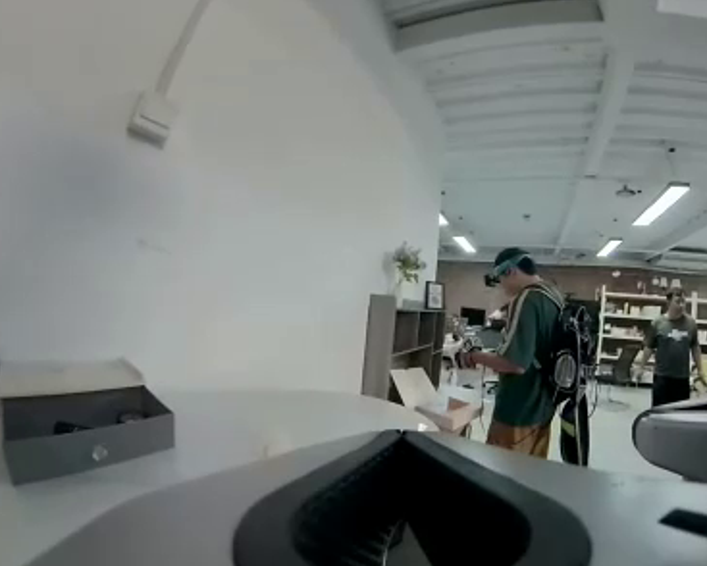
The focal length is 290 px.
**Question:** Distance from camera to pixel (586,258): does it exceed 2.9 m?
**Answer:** yes

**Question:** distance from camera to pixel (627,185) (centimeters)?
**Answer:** 220.5 cm

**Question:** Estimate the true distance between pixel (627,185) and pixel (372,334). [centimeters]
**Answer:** 318.3 cm

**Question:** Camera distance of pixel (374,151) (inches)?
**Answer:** 50.2 in

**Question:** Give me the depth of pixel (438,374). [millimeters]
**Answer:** 1865 mm

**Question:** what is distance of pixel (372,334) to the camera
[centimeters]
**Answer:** 129.7 cm

